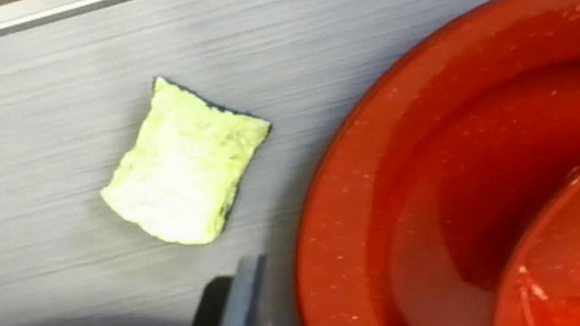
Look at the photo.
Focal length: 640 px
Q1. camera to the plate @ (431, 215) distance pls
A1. 29.7 cm

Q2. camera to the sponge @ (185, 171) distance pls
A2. 28.9 cm

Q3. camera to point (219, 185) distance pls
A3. 29.1 cm

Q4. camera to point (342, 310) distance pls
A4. 29.1 cm

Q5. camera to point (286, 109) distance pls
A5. 28.4 cm

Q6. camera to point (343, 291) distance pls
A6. 28.9 cm

